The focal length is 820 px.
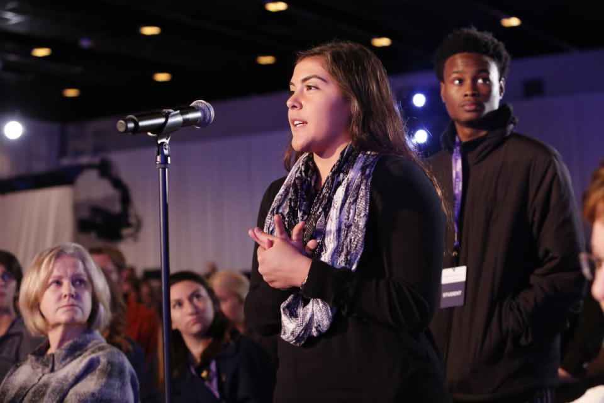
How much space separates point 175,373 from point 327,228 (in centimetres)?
209

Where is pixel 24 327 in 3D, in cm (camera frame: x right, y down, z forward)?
(-125, 56, 367)

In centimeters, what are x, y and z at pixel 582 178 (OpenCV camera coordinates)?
(279, -23, 811)

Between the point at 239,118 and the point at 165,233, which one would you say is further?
the point at 239,118

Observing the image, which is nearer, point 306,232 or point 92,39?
point 306,232

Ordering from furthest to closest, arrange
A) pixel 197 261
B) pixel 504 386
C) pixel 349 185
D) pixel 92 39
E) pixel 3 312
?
pixel 197 261 > pixel 92 39 > pixel 3 312 > pixel 504 386 > pixel 349 185

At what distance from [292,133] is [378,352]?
52cm

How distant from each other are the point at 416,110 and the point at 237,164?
6728mm

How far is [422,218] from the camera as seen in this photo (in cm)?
168

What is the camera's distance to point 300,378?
170cm

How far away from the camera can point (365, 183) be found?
5.61 ft

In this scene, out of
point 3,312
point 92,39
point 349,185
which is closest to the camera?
point 349,185

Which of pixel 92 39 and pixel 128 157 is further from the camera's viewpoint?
pixel 128 157

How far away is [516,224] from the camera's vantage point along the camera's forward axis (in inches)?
95.8

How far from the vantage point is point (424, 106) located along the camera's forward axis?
369 cm

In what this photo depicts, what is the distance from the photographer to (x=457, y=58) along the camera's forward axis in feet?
9.05

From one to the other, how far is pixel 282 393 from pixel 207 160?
8960 millimetres

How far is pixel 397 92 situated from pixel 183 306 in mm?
1443

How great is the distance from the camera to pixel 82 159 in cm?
1162

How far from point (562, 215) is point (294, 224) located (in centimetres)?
100

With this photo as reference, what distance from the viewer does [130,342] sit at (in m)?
3.61

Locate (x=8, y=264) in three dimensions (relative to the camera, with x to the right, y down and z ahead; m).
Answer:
(-1.37, 0.30, 3.82)

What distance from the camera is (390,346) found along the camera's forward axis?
5.42 feet
